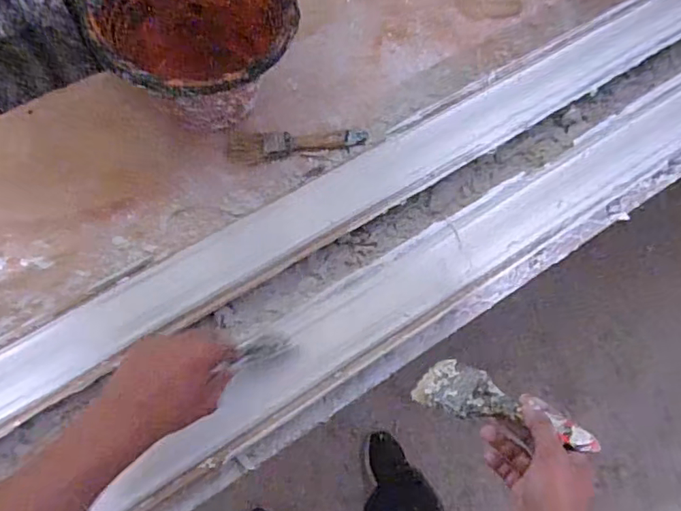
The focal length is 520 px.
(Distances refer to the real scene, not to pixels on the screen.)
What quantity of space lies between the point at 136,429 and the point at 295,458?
95.1 centimetres

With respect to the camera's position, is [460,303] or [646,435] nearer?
[460,303]

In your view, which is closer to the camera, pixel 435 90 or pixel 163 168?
pixel 163 168

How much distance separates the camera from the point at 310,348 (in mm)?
604

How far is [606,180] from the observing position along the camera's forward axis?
73.8cm

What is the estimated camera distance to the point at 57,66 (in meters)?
1.13

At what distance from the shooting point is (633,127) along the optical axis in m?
0.76

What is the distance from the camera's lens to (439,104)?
761 mm

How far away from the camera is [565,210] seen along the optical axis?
27.86 inches

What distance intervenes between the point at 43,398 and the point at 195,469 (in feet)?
0.61

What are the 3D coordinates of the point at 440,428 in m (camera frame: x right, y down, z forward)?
(0.263, 0.459, 1.399)

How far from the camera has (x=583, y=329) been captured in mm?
1544

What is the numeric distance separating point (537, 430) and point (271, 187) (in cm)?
44.6

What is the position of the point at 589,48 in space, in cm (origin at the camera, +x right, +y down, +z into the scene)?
(37.6, -31.5, 81.5)

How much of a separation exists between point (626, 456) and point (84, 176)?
5.049ft

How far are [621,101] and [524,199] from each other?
0.27 meters

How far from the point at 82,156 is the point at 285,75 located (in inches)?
12.70

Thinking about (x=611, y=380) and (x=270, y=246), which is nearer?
(x=270, y=246)

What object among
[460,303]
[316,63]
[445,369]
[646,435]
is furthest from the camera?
[646,435]

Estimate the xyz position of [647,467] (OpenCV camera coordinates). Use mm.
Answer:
(833, 579, 1473)

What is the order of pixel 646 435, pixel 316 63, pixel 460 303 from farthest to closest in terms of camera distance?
pixel 646 435 → pixel 316 63 → pixel 460 303

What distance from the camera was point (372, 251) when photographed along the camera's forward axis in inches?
27.74

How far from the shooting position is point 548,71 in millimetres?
790
